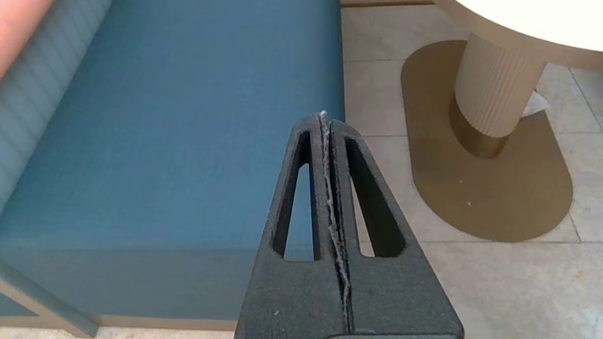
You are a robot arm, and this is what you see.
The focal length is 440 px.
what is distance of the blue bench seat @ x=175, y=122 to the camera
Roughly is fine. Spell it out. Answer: sixty-seven centimetres
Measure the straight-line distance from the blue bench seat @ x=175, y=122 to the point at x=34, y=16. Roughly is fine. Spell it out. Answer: twenty-five centimetres
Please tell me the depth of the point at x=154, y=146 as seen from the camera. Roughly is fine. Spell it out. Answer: sixty-four centimetres
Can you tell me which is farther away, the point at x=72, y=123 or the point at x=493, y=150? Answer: the point at x=493, y=150
